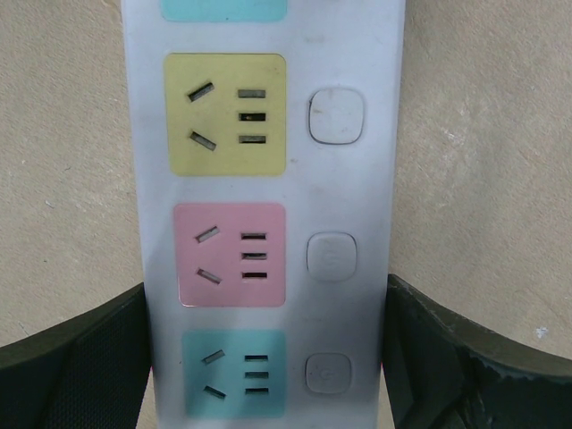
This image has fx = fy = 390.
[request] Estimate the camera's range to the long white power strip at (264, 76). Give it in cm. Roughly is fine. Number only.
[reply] 11
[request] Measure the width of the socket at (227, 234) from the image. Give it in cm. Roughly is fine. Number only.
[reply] 3
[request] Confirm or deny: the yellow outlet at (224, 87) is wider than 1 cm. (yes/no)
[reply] Yes.
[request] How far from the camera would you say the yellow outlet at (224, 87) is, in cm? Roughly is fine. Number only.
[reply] 11
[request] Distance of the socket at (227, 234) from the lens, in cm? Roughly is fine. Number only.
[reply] 12
